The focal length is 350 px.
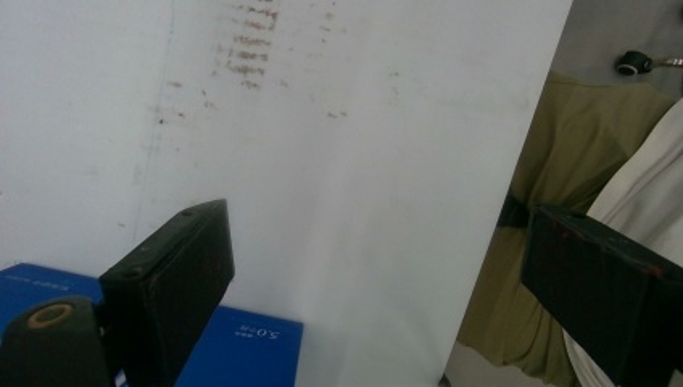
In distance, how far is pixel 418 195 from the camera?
30.3 centimetres

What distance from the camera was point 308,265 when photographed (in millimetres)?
307

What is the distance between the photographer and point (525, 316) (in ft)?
1.420

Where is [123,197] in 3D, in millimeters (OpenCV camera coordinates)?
(-184, 3, 292)

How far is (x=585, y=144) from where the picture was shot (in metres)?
0.394

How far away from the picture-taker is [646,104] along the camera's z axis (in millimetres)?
373

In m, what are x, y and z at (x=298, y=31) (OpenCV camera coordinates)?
(-0.035, -0.131, 0.281)

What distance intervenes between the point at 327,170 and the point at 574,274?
0.231 m

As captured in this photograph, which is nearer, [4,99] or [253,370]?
[253,370]

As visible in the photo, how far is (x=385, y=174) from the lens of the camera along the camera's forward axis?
0.300 metres

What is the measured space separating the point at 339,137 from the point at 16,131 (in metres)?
0.264

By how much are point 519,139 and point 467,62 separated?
0.079m

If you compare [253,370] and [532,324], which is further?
[532,324]

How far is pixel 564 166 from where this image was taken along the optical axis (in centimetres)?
41.3

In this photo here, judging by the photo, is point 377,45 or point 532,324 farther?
point 532,324

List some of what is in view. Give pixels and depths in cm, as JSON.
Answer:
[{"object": "sheet", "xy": [322, 162], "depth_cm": 29.5}]

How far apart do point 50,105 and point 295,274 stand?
9.60 inches

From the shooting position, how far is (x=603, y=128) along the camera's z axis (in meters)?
0.382
